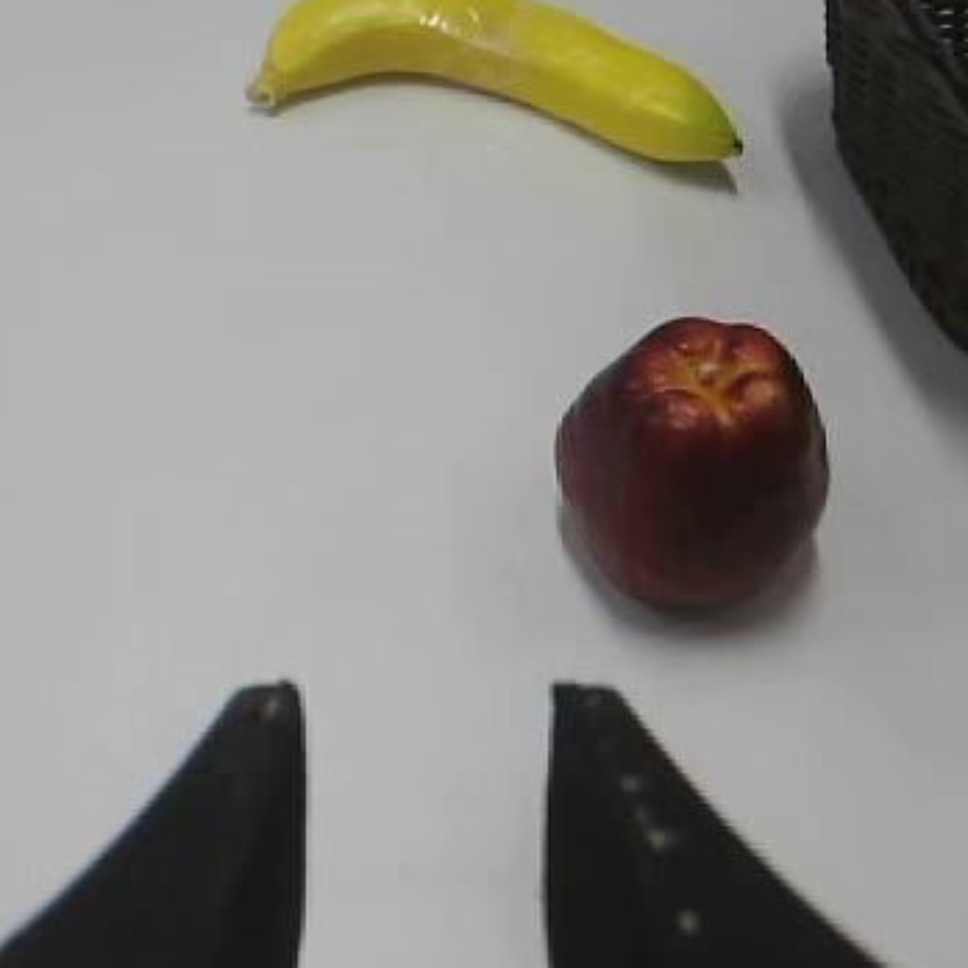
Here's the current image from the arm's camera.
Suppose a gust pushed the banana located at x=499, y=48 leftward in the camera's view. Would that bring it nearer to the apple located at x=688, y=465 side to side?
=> no
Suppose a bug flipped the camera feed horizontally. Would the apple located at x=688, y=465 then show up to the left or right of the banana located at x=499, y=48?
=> left
